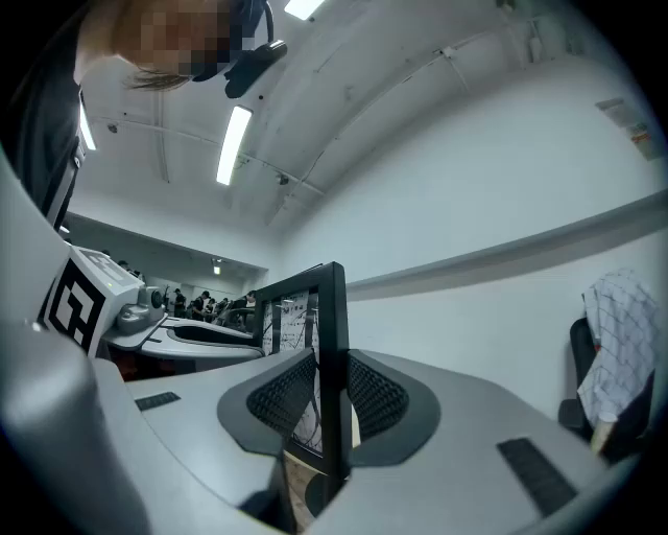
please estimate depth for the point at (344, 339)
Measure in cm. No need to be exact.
10
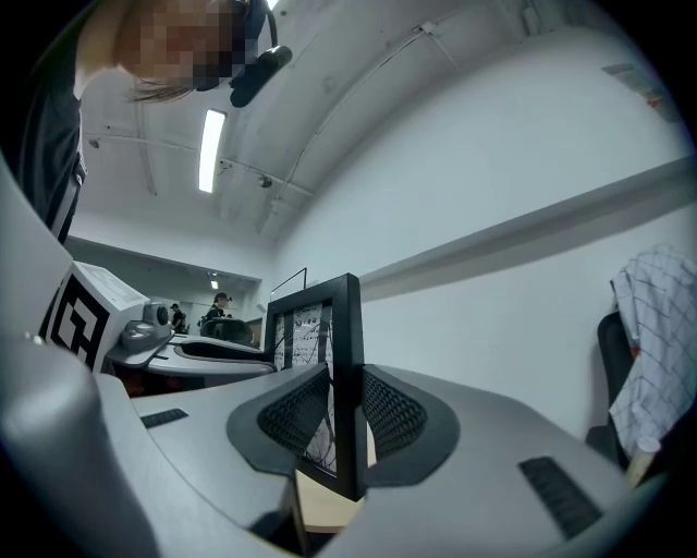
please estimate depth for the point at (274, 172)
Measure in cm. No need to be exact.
207
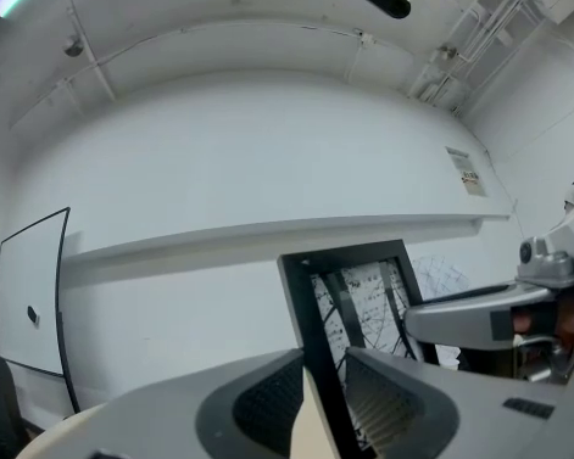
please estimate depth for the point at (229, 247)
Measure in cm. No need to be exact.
108
